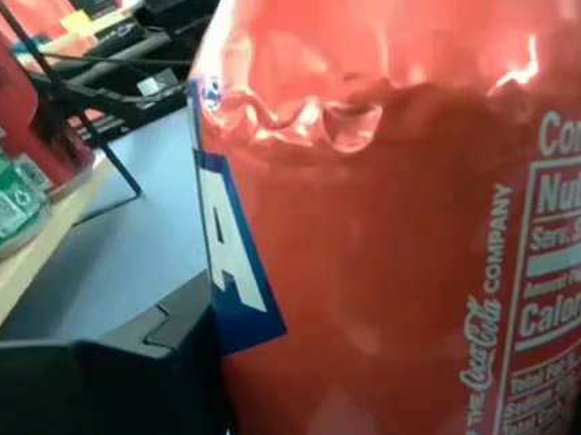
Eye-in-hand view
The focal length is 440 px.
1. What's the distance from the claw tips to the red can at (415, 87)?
2.6 inches
